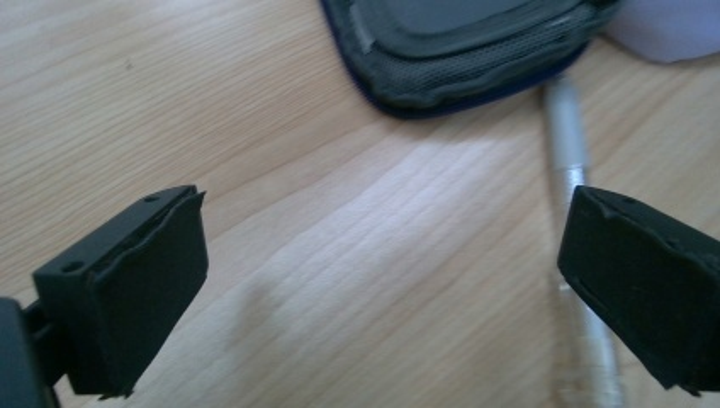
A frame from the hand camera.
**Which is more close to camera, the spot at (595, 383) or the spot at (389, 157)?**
The spot at (595, 383).

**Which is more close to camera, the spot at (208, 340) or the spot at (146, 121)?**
The spot at (208, 340).

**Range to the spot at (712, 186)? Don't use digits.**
One hundred forty-three millimetres.

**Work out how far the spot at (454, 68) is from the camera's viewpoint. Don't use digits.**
One hundred forty millimetres.

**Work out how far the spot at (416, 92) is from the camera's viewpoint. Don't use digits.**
One hundred forty-one millimetres.

